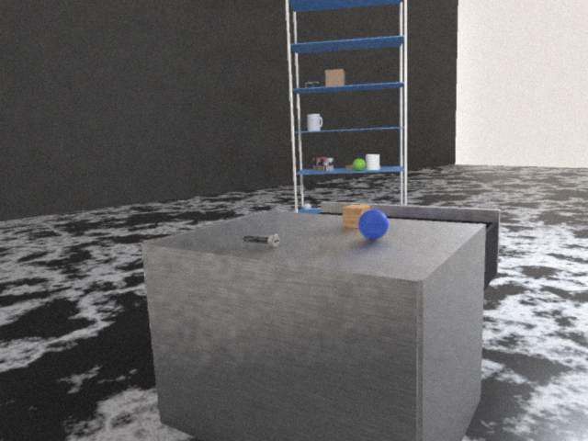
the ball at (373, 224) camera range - 65.0 cm.
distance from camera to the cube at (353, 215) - 75.4 cm.
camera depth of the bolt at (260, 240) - 65.6 cm.
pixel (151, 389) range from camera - 87.2 cm.
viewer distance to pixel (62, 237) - 232.8 cm.
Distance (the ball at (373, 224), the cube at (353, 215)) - 10.7 cm.
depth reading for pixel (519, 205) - 264.1 cm.
